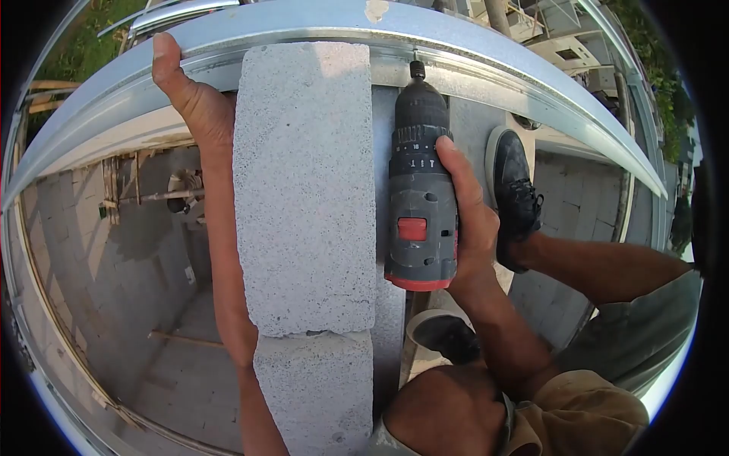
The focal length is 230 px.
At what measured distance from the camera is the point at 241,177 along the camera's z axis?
0.352ft

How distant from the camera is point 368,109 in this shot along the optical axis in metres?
0.116

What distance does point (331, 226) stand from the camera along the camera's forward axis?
120mm

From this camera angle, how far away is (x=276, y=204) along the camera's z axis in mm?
113

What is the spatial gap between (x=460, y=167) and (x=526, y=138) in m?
0.435

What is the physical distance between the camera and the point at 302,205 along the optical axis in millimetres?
116

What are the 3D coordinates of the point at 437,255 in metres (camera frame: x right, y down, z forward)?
(0.054, 0.022, 0.142)

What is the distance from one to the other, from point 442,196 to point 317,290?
0.311 ft

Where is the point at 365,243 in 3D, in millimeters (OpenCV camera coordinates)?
(6, 12, 125)

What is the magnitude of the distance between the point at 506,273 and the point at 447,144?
1.632 ft

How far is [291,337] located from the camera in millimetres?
129

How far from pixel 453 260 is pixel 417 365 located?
531mm

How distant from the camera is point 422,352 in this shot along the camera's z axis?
509mm

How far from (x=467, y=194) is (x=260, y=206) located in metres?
0.124

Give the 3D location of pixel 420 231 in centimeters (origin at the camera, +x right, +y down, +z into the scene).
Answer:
(4.2, 0.7, 14.4)

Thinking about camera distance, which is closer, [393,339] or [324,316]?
[324,316]

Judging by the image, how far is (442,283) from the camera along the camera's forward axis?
0.475 feet

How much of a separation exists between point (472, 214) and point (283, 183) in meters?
0.120

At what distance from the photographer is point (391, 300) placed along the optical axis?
0.652ft
